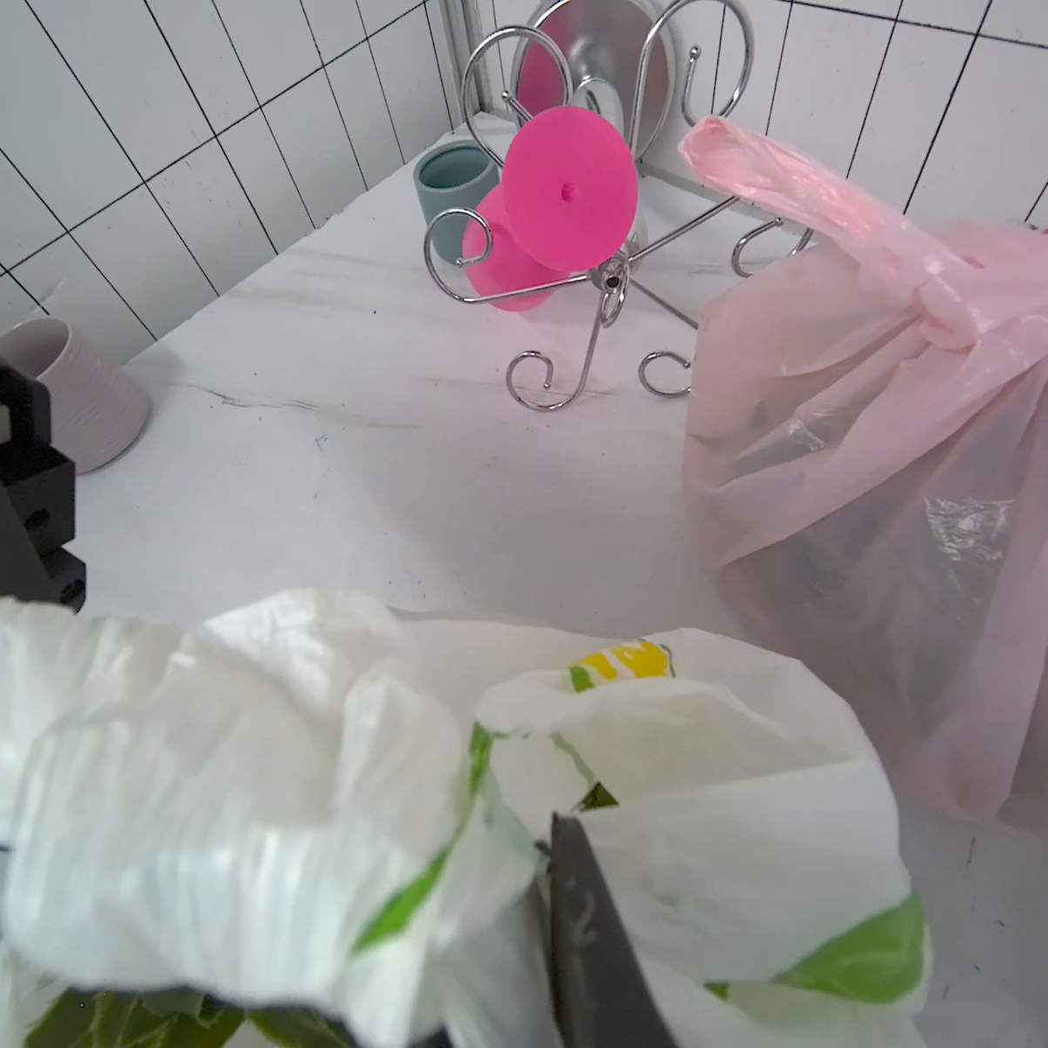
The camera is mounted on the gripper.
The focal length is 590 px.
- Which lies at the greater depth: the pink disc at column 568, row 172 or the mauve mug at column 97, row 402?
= mauve mug
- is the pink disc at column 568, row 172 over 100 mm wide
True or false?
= false
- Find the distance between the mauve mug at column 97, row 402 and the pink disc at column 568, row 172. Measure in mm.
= 424
